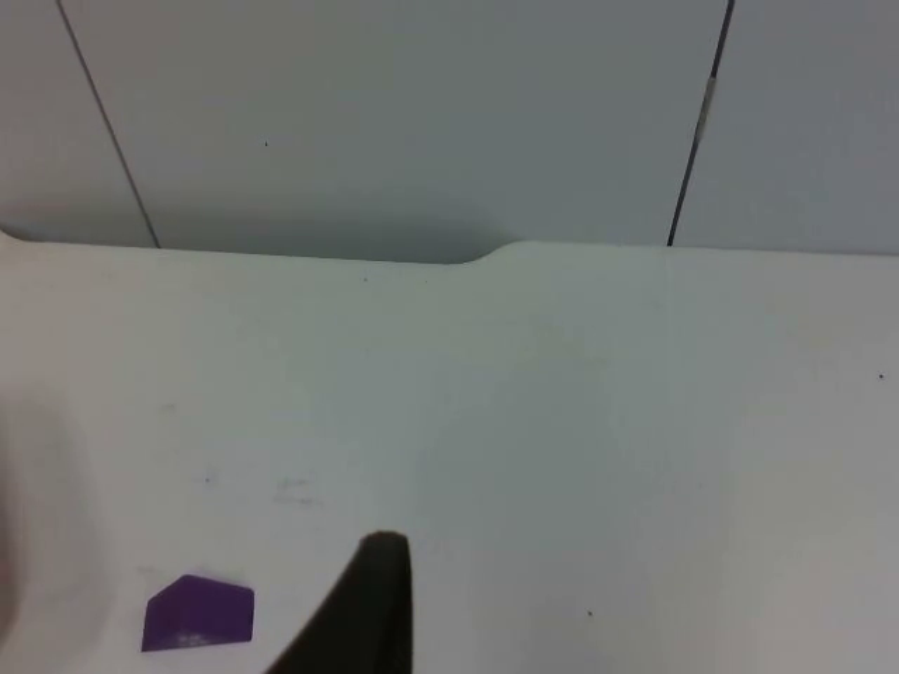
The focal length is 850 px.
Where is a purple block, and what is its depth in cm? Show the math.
Position in the image: (198, 611)
Edges: (146, 612), (253, 612)
Apparent span = 253 − 146 = 107 px
True span ≈ 5.8 cm
Depth = focal length × true span / apparent span = 850 × 5.8 / 107 = 46.1 cm
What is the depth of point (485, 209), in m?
0.641
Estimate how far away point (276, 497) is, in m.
0.522
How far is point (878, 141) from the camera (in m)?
0.559
